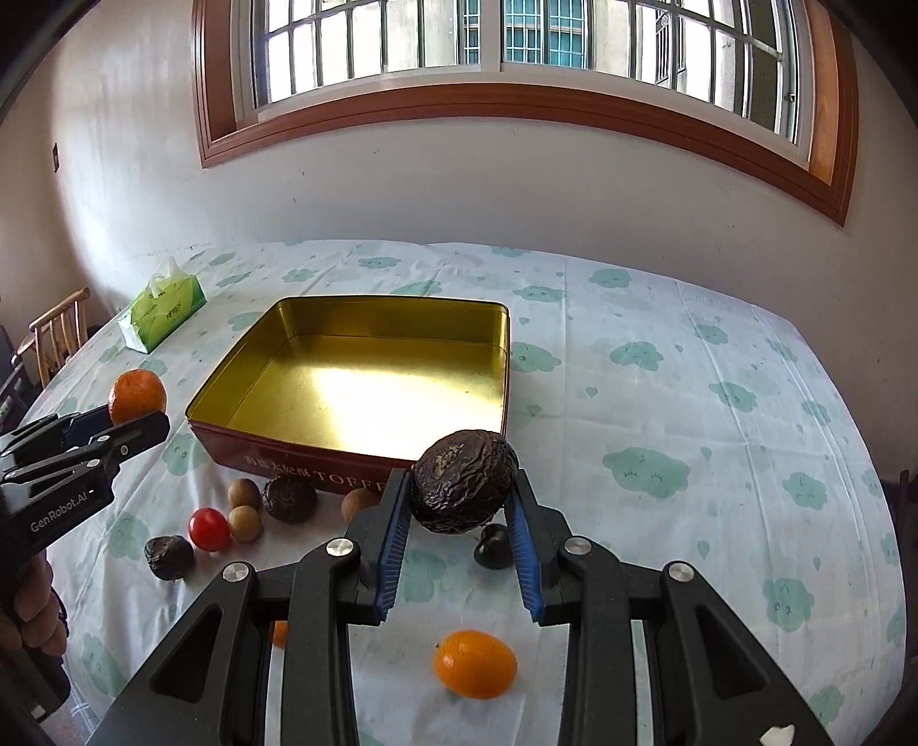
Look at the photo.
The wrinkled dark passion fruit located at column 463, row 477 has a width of 0.03 m.
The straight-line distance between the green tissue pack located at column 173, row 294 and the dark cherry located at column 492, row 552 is 0.52 m.
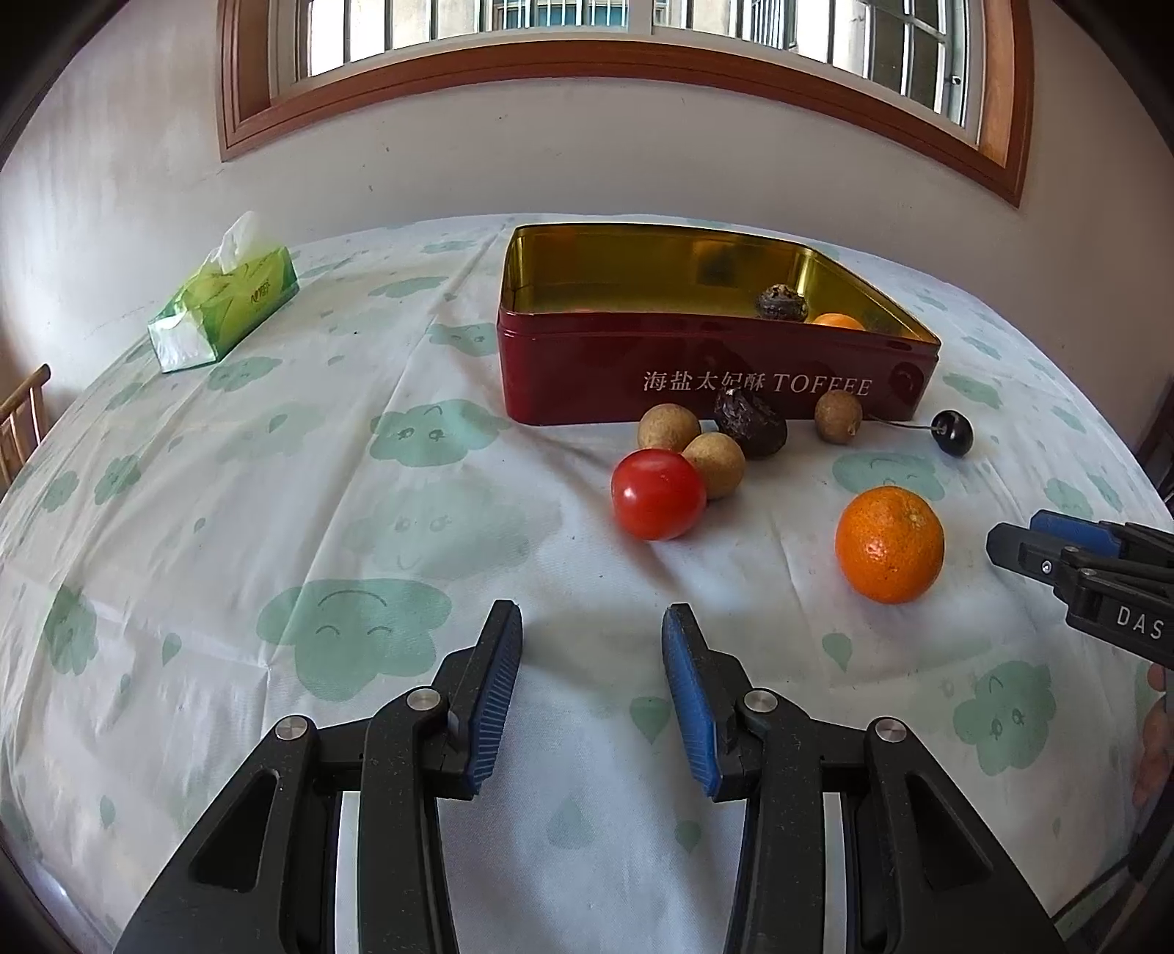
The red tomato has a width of 0.03 m.
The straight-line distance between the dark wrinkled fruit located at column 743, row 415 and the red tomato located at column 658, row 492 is 0.06 m.
